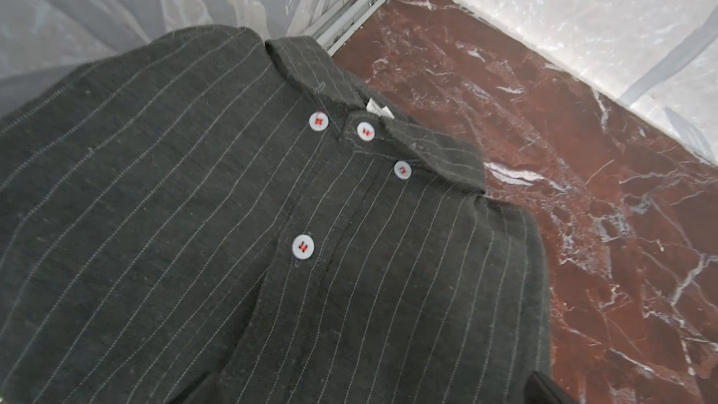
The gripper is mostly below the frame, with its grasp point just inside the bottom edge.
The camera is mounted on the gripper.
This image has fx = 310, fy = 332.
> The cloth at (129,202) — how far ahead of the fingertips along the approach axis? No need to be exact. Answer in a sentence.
The cloth is 6 centimeters ahead.
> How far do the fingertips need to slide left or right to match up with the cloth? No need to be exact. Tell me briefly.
10 centimeters to the left, more or less.
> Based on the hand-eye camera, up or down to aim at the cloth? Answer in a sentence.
It's up.
